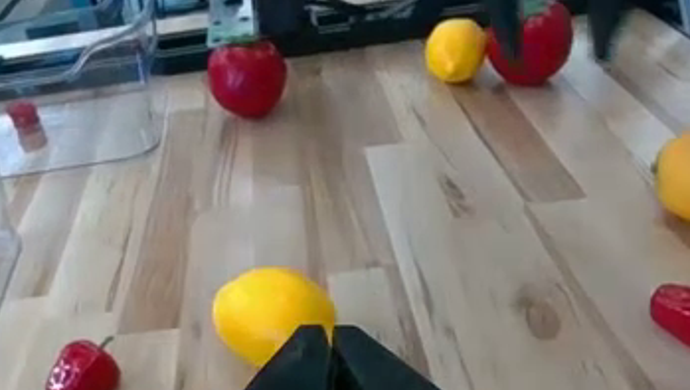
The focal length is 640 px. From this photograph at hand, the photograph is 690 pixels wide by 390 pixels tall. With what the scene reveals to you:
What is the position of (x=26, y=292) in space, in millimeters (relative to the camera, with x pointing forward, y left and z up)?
(387, 204, -62)

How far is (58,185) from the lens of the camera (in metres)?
0.491

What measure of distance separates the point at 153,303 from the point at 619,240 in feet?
0.911

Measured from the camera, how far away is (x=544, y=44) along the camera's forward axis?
21.07 inches

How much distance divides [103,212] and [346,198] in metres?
0.178

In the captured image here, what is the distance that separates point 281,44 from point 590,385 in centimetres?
46.2

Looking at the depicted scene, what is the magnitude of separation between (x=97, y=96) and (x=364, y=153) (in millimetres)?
297

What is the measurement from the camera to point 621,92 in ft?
1.782

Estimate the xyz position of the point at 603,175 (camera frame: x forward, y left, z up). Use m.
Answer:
(0.449, -0.171, 0.012)

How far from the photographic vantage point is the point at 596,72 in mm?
577

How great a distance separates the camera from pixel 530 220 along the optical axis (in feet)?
1.356

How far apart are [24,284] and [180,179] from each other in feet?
0.464

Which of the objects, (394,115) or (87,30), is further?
(87,30)

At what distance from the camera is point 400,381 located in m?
0.082

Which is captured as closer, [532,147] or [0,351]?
[0,351]

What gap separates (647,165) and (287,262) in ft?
0.826

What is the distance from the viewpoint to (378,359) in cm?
9.0

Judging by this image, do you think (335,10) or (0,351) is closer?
(0,351)

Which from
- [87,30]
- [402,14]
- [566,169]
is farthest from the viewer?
[87,30]

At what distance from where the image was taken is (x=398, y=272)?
0.381 meters

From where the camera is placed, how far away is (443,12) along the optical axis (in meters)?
0.672

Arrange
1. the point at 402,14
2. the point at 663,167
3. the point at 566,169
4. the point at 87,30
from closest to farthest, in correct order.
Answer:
the point at 663,167 < the point at 566,169 < the point at 402,14 < the point at 87,30

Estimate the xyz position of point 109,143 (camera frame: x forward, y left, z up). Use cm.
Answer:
(53.8, 20.3, 4.4)
